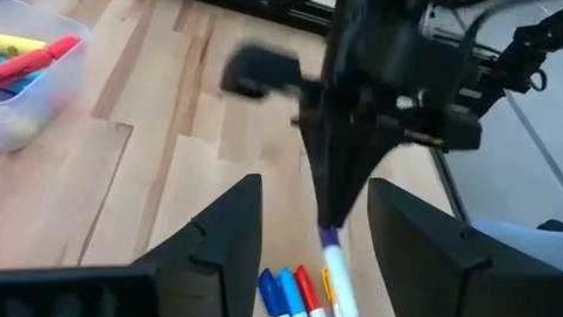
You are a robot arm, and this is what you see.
To aim at the blue-capped marker seen at (273, 297), must I shift up or down in what my camera sees?
(A) down (B) up
-> A
In this picture, the blue-capped marker seen at (273, 297) is left of the gripper or right?
(A) left (B) right
-> A
Would the blue-capped marker seen at (273, 297) remain out ahead of the end effector after it moves 0.31 m forward?
(A) Yes (B) No
-> B
